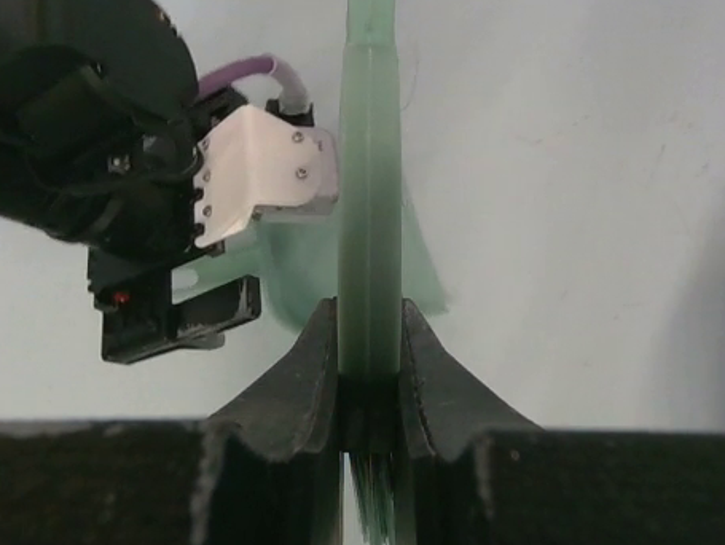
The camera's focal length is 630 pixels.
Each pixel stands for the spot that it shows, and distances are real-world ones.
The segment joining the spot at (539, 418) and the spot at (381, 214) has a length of 37.6cm.
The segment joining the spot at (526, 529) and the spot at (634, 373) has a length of 45.4cm.
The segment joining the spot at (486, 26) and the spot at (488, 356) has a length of 28.4cm.
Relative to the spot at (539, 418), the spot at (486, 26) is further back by 8.7cm.
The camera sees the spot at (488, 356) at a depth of 45.2cm.
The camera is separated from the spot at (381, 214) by 10.1cm.
